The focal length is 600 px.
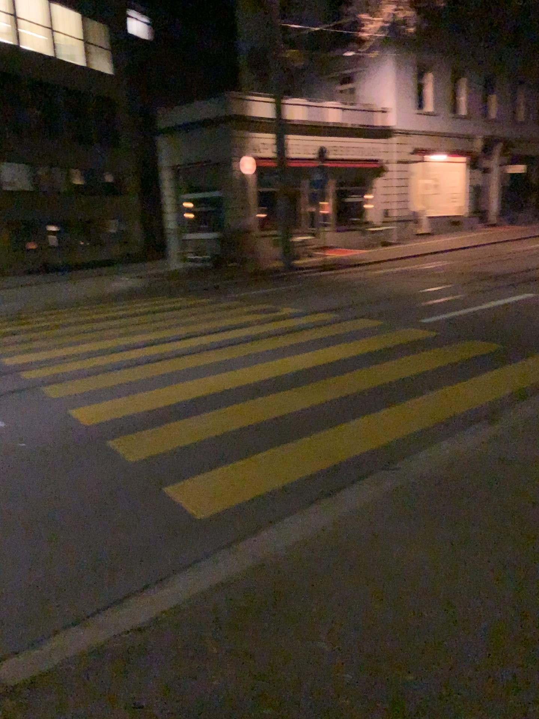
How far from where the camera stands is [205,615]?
2664 mm

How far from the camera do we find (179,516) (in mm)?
3695

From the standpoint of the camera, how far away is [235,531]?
3.49 m

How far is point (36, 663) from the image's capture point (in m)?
2.41

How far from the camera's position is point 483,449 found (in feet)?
14.2

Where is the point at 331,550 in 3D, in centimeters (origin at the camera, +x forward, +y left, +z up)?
(313, -33, -104)

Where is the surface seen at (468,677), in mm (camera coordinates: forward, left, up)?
(2141, -719, -1165)

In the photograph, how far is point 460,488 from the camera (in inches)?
147

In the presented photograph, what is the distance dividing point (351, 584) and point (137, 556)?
1207 mm

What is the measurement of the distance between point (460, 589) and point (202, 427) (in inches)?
107

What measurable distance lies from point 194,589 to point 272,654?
27.0 inches

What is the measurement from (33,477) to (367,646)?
9.24 ft

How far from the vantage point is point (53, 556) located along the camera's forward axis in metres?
3.32

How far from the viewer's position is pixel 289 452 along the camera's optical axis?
4.53m

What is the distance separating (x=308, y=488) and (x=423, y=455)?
3.14ft

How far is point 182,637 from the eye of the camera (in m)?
2.50

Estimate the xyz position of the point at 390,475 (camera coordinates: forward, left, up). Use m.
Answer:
(4.09, -0.83, -0.84)
